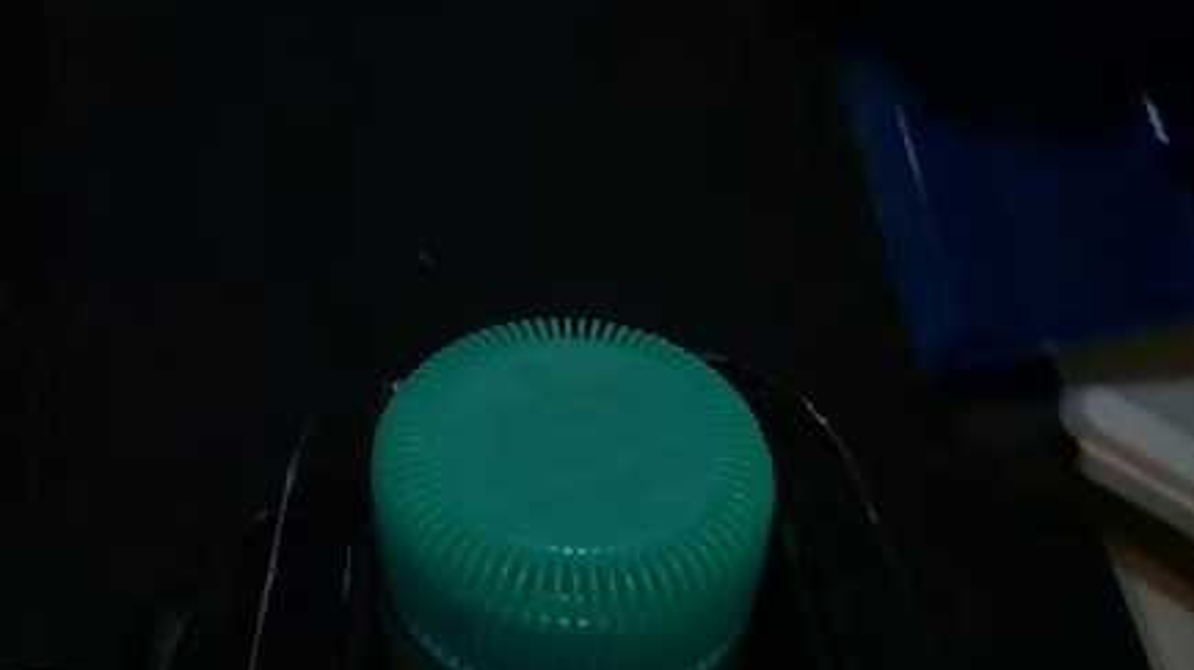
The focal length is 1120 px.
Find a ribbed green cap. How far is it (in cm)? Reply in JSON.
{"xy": [572, 478], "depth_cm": 7.0}
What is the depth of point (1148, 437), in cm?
63.8
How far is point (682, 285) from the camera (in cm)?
72.2
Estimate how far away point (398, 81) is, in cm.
74.1
